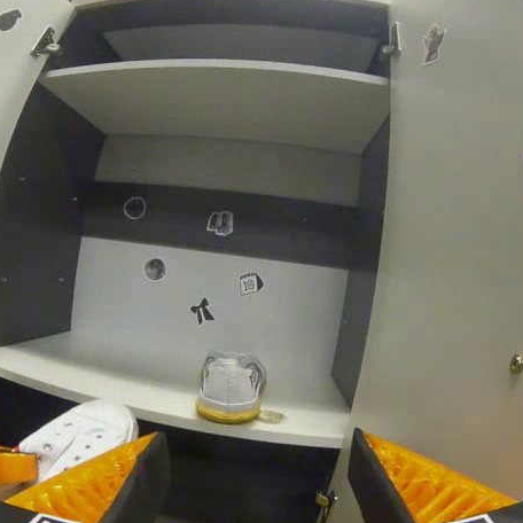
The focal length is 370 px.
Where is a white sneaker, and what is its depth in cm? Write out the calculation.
Position in the image: (232, 376)
Edges: (200, 382), (259, 392)
Size in pixels = √((259 - 200)² + (392 - 382)²) = 60 px
True size ≈ 6.0 cm
Distance = focal length × true size / size in pixels = 370 × 6.0 / 60 = 37.0 cm
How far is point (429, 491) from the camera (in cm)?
8.9
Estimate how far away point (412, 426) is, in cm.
20.4
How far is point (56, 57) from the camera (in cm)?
36.3
